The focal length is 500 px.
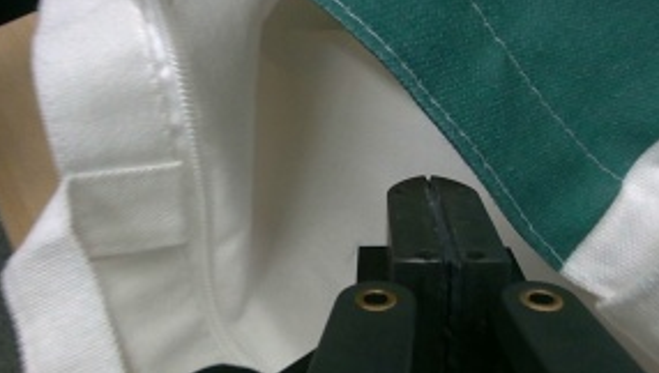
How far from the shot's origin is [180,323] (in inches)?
5.83

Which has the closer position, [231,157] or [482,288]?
[482,288]

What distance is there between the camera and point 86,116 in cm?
12.7

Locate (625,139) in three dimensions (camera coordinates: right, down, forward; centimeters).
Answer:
(6.6, -1.1, 10.4)

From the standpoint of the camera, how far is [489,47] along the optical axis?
98 mm

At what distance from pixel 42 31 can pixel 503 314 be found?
0.428 feet

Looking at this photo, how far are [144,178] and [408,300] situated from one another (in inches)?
3.43

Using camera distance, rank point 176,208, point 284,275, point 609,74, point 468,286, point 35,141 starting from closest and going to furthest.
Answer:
point 468,286, point 609,74, point 176,208, point 284,275, point 35,141

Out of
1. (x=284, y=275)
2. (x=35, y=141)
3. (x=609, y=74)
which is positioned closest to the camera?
(x=609, y=74)

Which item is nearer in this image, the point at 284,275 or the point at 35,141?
the point at 284,275

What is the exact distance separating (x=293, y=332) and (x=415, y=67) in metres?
0.10

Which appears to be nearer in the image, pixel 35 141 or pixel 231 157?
pixel 231 157

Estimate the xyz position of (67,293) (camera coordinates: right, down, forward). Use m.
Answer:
(-0.059, 0.024, 0.120)

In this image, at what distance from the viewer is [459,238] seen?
87 millimetres

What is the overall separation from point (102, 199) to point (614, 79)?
0.12m

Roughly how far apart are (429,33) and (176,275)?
98 mm

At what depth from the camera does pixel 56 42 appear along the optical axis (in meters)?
0.13

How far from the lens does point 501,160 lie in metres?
0.10

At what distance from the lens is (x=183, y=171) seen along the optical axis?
138 millimetres

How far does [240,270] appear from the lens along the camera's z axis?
0.529 ft

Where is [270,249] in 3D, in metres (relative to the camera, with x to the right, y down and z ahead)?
(-0.020, 0.022, 0.180)

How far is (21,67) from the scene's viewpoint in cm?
28.6
